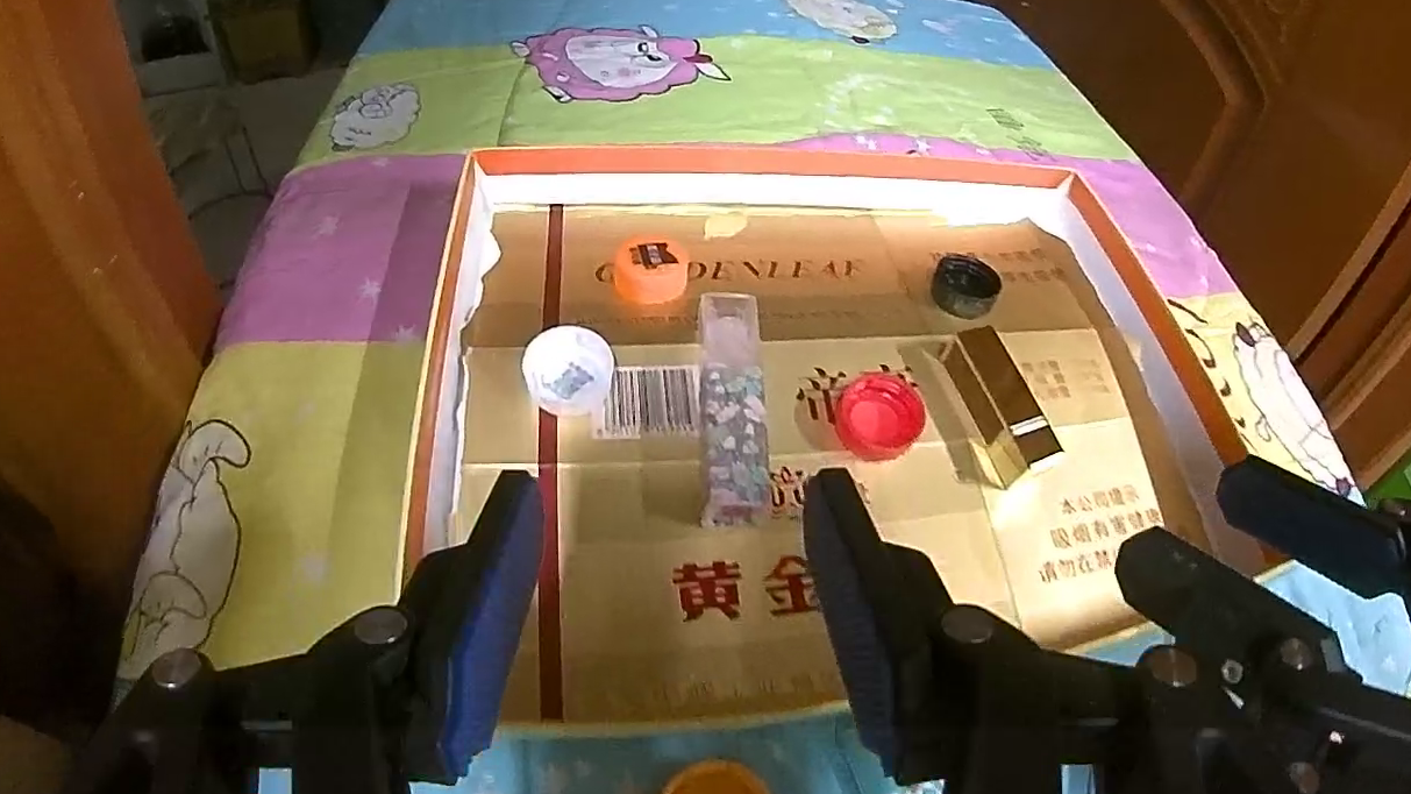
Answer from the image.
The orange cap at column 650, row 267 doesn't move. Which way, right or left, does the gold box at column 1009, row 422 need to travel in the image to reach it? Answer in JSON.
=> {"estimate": "left"}
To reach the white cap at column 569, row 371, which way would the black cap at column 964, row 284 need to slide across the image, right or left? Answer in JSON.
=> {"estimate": "left"}
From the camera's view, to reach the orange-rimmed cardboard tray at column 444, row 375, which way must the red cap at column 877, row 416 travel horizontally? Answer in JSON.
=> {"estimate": "left"}
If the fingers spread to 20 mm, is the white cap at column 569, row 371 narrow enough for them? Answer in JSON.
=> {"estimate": false}
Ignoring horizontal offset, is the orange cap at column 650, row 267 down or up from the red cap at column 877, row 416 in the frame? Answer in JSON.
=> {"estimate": "up"}
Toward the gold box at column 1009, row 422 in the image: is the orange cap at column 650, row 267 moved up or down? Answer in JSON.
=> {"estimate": "down"}
